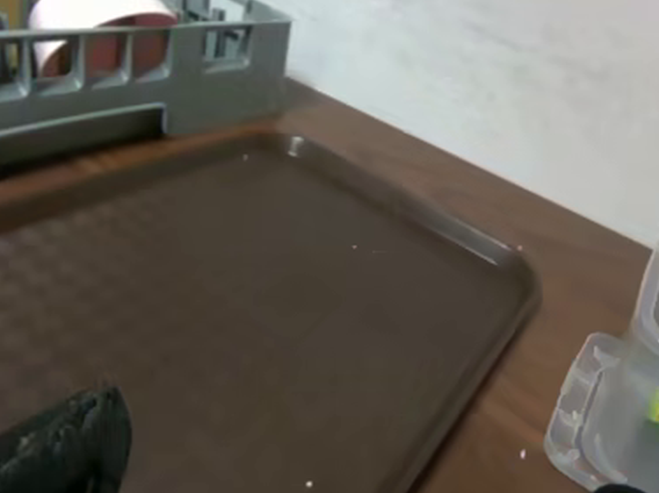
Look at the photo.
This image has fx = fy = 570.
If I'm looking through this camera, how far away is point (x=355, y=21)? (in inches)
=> 25.7 inches.
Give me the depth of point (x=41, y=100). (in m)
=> 0.418 metres.
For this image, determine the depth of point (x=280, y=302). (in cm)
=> 37.0 centimetres.
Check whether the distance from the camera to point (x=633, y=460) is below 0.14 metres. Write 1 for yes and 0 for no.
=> 0
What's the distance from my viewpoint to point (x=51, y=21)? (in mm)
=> 436 millimetres.
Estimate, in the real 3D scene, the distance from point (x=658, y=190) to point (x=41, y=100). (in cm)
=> 53.5 centimetres.
